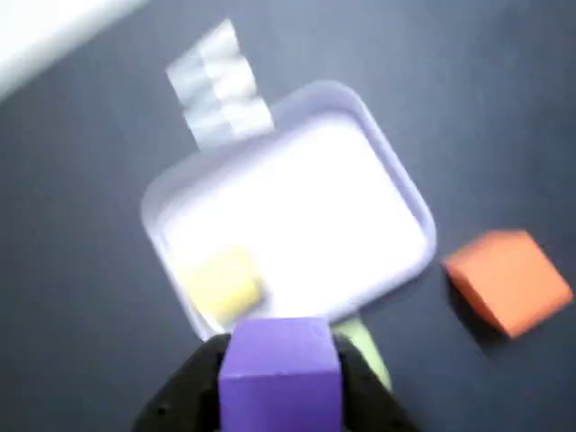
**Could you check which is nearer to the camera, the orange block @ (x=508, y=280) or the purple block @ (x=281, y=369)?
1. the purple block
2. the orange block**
1

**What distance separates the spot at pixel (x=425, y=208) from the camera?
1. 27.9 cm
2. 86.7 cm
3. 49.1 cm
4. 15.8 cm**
4

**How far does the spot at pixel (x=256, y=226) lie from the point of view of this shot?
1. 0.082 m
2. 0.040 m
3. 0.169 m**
3

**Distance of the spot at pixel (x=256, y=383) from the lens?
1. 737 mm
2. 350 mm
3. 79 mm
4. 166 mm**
3

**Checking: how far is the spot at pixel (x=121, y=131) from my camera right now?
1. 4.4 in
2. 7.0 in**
2

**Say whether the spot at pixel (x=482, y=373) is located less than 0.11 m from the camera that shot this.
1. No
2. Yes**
1

